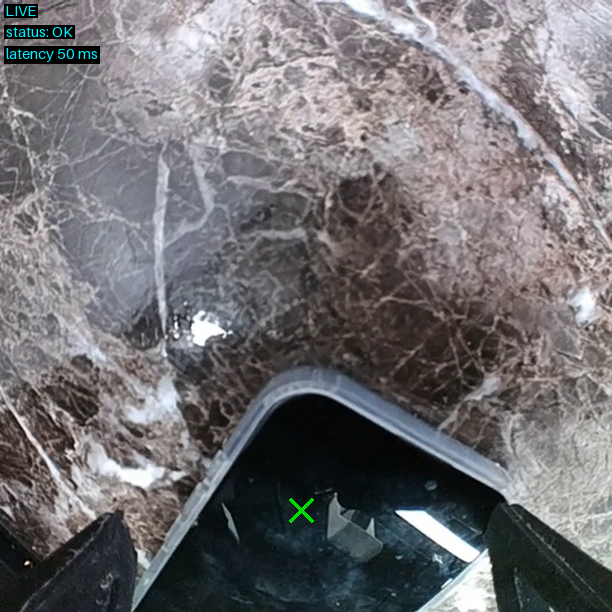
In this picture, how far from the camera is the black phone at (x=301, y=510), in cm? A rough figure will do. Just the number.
10
